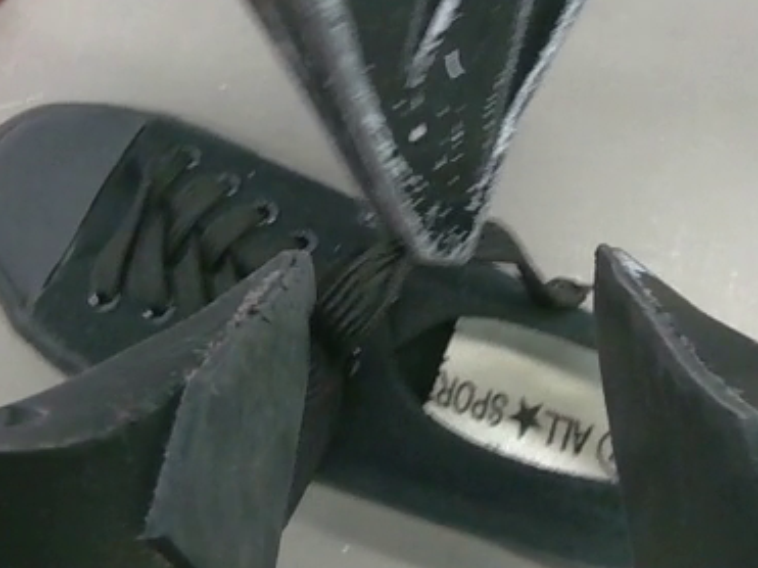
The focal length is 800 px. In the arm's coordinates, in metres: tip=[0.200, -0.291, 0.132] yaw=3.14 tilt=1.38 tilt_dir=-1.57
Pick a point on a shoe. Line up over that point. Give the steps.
Shoe: pixel (456, 401)
Where the gripper would land: (450, 269)
Gap right in the image: about -0.002 m
Gap up in the image: about -0.002 m
Image right, in the arm's axes = (cos(yaw), sin(yaw)) = (cos(3.14), sin(3.14)) = (-1.000, 0.002)
Image up, in the arm's axes = (-sin(yaw), cos(yaw)) = (-0.002, -1.000)
Move = gap right * image right + gap up * image up = -0.002 * (-1.000, 0.002) + (-0.002) * (-0.002, -1.000) = (0.002, 0.002) m
Target = tip + move = (0.200, -0.291) + (0.002, 0.002) = (0.202, -0.289) m
Distance to move = sqrt(0.002^2 + 0.002^2) = 0.003 m
Lined up already (within 0.02 m)? 0.003 < 0.02, so yes
